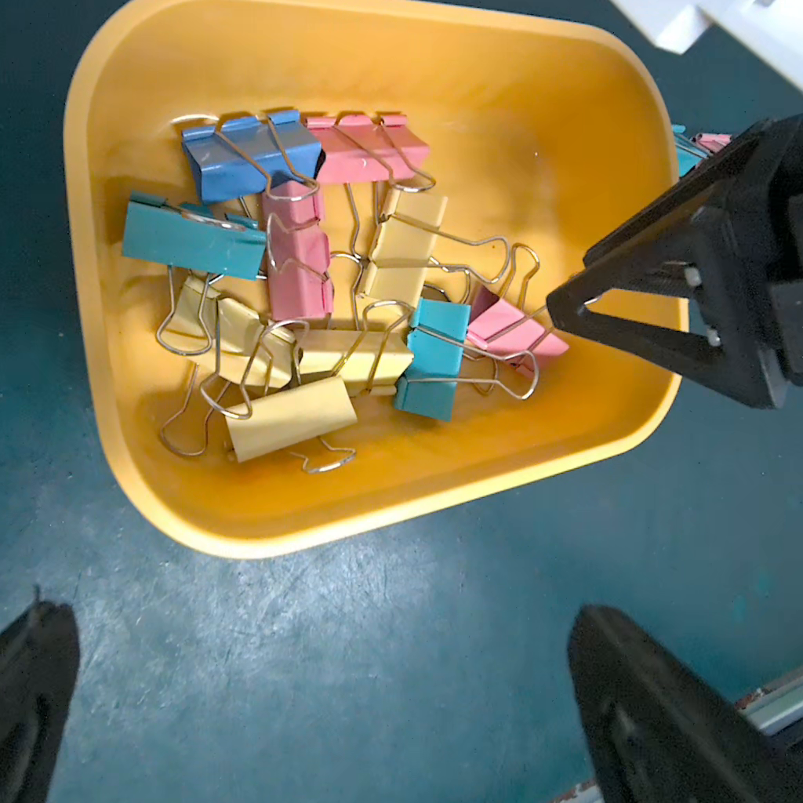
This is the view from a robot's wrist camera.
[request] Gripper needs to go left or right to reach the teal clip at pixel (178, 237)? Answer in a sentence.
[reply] Relative to the gripper, the teal clip at pixel (178, 237) is on the left.
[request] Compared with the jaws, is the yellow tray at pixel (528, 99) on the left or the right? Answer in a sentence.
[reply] To reach the yellow tray at pixel (528, 99), the hand has to go right.
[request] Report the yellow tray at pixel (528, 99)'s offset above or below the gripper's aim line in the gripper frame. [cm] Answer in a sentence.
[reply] The up/down offset of the yellow tray at pixel (528, 99) from the tool axis, in the tool frame, is 7.0cm up.
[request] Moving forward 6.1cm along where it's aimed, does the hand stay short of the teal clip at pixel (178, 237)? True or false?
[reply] True.
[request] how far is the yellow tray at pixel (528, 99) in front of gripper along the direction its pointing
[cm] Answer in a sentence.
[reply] For the fingertips to be even with the yellow tray at pixel (528, 99), the arm must advance 20.6cm.
